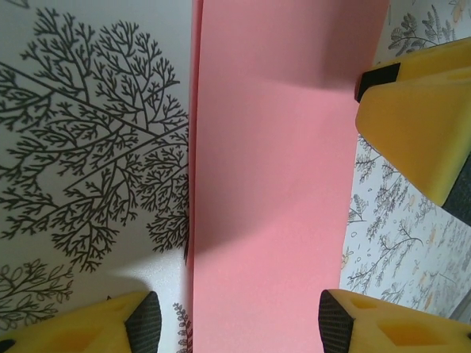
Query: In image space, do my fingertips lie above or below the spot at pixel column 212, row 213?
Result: The fingertips appear below the spot at pixel column 212, row 213 in the picture.
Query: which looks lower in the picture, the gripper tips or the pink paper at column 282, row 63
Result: In the picture, the gripper tips appear lower than the pink paper at column 282, row 63.
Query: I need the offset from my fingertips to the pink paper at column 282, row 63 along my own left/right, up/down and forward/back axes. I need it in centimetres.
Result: Roughly 1.5 centimetres right, 6.5 centimetres up and 4.7 centimetres forward.
